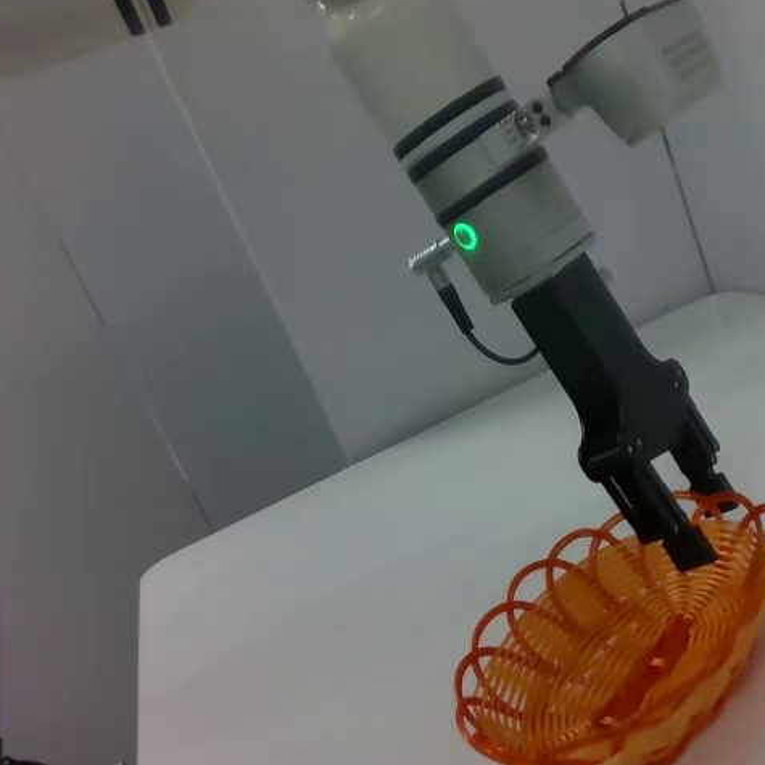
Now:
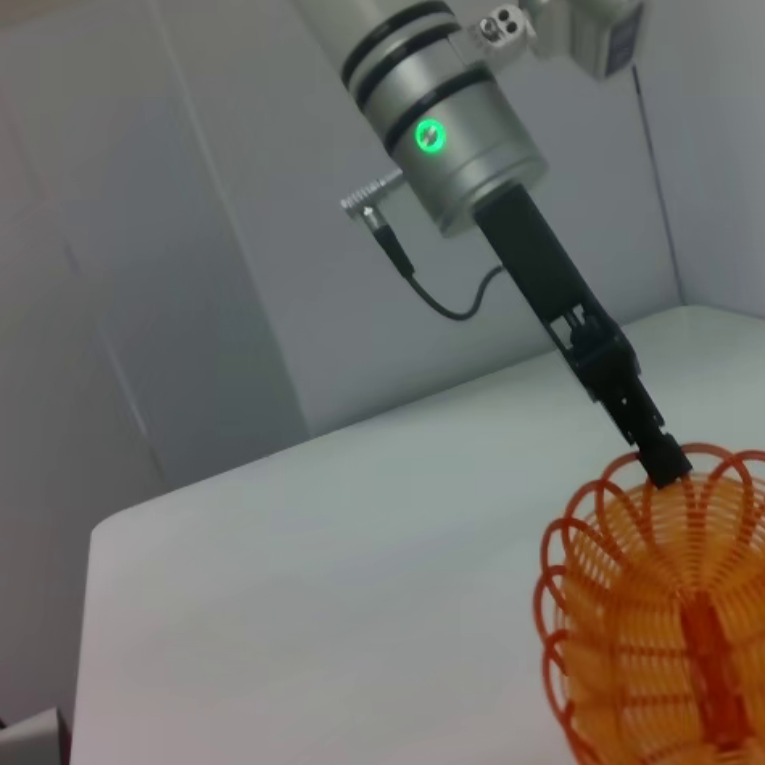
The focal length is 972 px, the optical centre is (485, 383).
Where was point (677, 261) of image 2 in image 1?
[700, 250]
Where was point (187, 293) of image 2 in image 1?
[211, 333]
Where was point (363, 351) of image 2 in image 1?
[390, 374]
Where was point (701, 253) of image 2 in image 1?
[724, 240]
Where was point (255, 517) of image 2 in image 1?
[298, 552]
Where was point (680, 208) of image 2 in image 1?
[698, 196]
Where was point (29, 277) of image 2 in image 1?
[54, 333]
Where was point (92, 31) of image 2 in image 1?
[92, 82]
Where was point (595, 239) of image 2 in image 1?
[614, 236]
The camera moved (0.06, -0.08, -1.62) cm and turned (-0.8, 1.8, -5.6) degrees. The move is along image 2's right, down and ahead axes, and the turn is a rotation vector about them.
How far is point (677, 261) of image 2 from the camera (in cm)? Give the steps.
Match in image 1: (700, 250)
Lens distortion: small
With the camera's turn undone = (700, 250) rotated by (0.8, -1.8, 5.6) degrees = (681, 257)
Parallax in x = 681 − 677 = 4 px, too small to triangulate
Estimated depth ≈ 96.5 cm
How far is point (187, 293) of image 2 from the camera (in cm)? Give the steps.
Match in image 1: (211, 333)
Lens distortion: small
With the camera's turn undone = (211, 333) rotated by (0.8, -1.8, 5.6) degrees = (184, 291)
Parallax in x = 184 − 187 = -3 px, too small to triangulate
Estimated depth ≈ 116.2 cm
